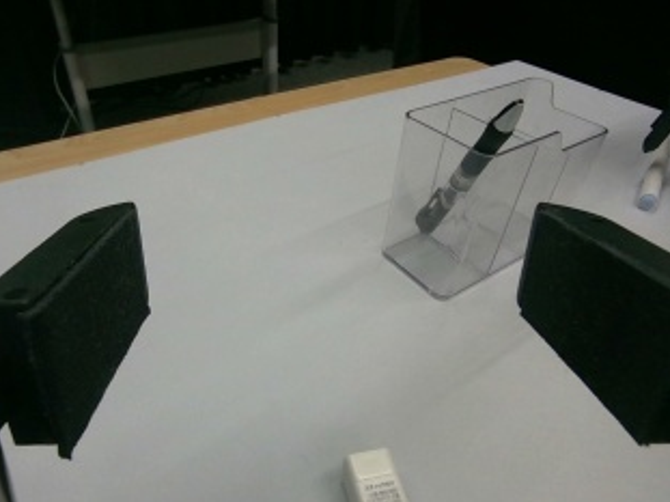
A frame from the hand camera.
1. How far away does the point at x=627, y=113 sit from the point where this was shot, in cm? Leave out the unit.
56
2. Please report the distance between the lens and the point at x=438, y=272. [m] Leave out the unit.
0.29
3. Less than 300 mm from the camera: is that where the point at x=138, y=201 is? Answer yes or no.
no
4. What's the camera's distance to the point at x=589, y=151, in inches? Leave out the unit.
12
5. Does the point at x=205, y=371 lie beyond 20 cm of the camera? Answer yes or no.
yes
